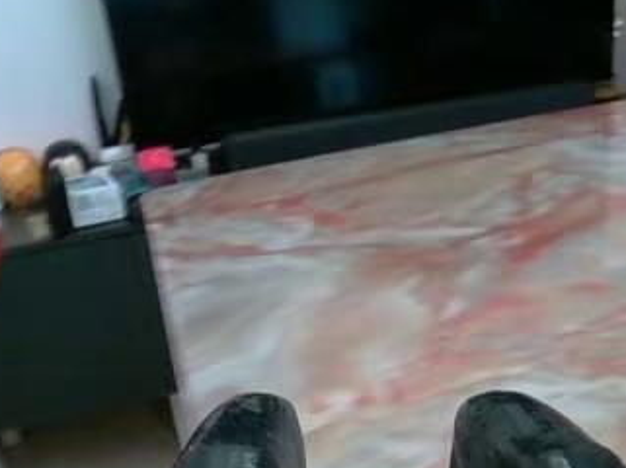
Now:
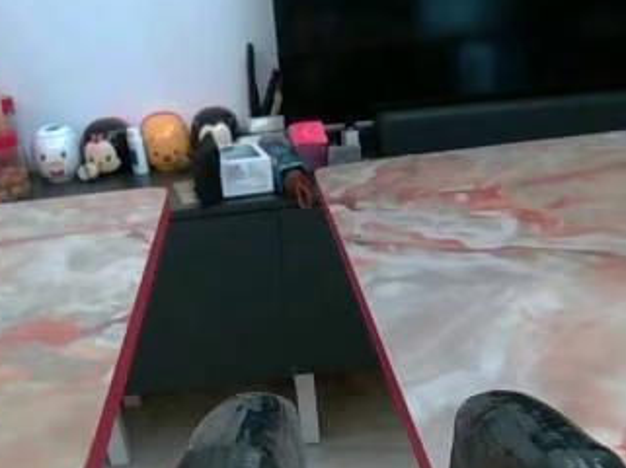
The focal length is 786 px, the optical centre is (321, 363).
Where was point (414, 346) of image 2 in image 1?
[200, 340]
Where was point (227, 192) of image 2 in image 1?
[77, 221]
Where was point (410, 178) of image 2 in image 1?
[228, 193]
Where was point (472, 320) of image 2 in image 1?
[255, 313]
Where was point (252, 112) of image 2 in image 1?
[102, 142]
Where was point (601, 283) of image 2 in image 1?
[372, 271]
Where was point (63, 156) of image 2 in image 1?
out of view
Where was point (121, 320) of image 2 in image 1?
out of view
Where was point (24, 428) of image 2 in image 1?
out of view
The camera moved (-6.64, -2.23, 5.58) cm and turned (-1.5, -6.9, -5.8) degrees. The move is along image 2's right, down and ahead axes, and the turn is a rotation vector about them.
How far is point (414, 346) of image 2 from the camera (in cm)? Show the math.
Match in image 1: (200, 340)
Lens distortion: small
With the camera's turn undone = (200, 340) rotated by (1.5, 6.9, 5.8) degrees = (299, 313)
Parallax in x = 299 - 414 = -115 px
Pixels from centre = 299 - 321 = -22 px
Depth = (focal length * move right - pixels from centre * move ahead) / parallax = (786 * (-6.64) - (-22) * 5.58) / (-115) = (-5219.04 - (-122.76)) / (-115) = -5096.28 / (-115) = 44.3 cm
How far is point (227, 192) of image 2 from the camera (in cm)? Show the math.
Match in image 1: (77, 221)
Lens distortion: small
With the camera's turn undone = (77, 221) rotated by (1.5, 6.9, 5.8) degrees = (192, 185)
Parallax in x = 192 - 227 = -35 px
Pixels from centre = 192 - 321 = -129 px
Depth = (focal length * move right - pixels from centre * move ahead) / parallax = (786 * (-6.64) - (-129) * 5.58) / (-35) = (-5219.04 - (-719.82)) / (-35) = -4499.22 / (-35) = 128.5 cm
